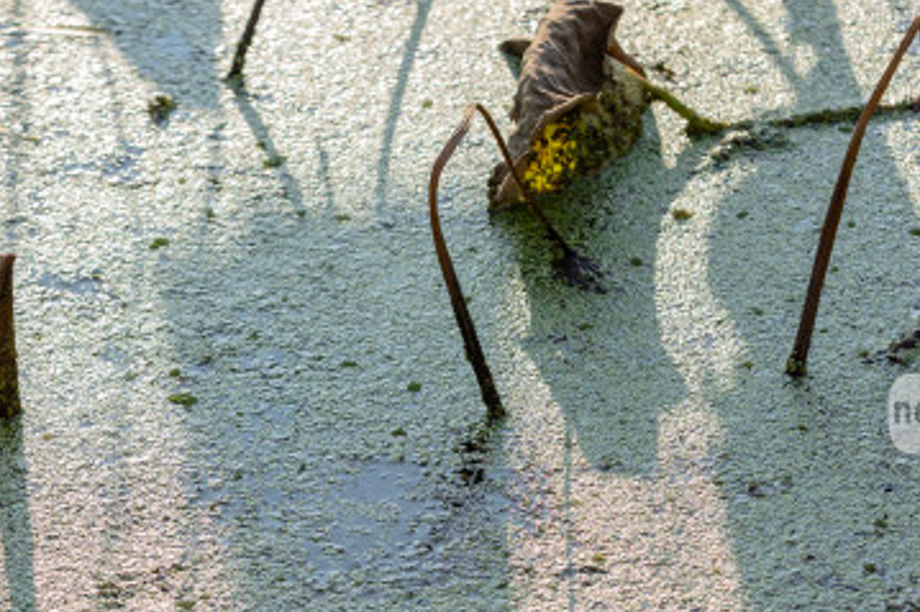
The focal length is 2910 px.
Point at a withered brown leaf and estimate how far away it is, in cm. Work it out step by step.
Location: (570, 103)
Edges: (521, 203), (608, 3)
Size in the image = sqrt((608 - 521)**2 + (203 - 3)**2) = 218 px
Real size ~ 15.6 cm
Depth = focal length * real size / size in the image = 2910 * 15.6 / 218 = 208.2 cm
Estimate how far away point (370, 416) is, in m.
1.868
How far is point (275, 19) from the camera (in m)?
2.251
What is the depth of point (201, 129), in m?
2.126
